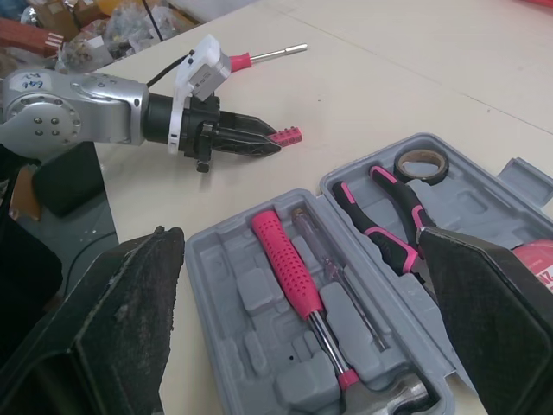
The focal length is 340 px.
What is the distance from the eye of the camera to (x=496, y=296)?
66mm

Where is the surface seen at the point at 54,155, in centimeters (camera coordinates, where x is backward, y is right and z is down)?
(-31.0, -20.5, -5.0)

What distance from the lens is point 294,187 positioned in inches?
13.13

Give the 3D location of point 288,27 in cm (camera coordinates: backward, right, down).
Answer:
(-59.3, 1.9, -32.0)

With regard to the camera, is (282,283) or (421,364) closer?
(421,364)

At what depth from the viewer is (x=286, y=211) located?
296 millimetres

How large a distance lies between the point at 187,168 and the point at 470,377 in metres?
0.36

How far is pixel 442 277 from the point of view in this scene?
0.286ft

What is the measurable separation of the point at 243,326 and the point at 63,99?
237mm

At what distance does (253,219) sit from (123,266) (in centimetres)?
22.8

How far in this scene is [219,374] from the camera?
0.22m

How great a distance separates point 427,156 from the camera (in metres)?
0.31

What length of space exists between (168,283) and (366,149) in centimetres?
29.6

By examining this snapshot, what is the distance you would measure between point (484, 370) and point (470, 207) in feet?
0.74

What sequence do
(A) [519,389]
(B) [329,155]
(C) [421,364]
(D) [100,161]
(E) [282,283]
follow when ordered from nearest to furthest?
(A) [519,389]
(C) [421,364]
(E) [282,283]
(B) [329,155]
(D) [100,161]

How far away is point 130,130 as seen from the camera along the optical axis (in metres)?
0.33

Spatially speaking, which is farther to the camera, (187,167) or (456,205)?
(187,167)

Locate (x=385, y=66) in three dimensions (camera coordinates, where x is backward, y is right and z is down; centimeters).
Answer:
(-44.2, 14.2, -18.8)

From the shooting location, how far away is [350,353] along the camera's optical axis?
8.24 inches

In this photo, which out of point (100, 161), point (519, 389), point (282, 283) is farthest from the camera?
point (100, 161)

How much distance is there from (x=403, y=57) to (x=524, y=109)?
17.1 centimetres

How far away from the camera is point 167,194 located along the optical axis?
14.53 inches
